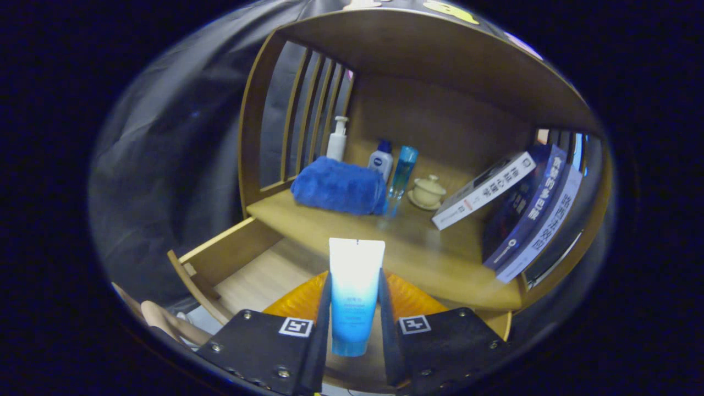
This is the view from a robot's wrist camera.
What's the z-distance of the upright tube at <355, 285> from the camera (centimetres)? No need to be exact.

12 cm

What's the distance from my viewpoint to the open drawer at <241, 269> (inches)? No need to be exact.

11 in

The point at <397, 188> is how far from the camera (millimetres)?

423 mm

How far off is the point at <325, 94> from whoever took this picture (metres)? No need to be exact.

0.32 m

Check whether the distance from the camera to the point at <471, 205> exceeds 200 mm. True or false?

True

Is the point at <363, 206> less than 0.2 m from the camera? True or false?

False

